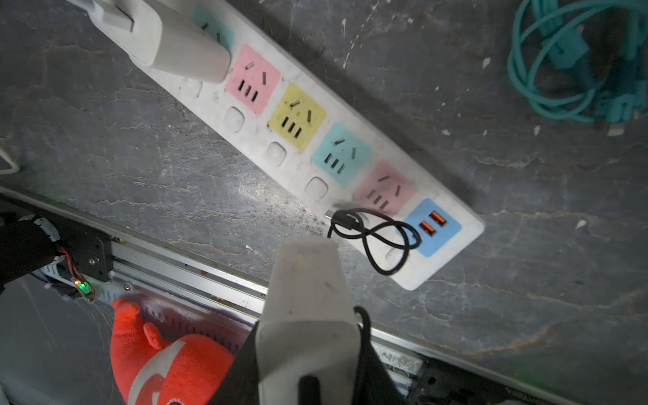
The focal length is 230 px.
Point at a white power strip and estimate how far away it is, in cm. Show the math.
Location: (271, 108)
Edge pixels: (277, 182), (344, 102)
Size in pixels = √((344 - 277)² + (182 - 102)²) = 104 px
True size ≈ 7.7 cm
Depth = focal length · true size / size in pixels = 230 · 7.7 / 104 = 17.0 cm
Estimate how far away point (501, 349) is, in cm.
22.1
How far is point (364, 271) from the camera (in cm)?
22.9
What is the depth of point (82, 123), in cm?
25.3
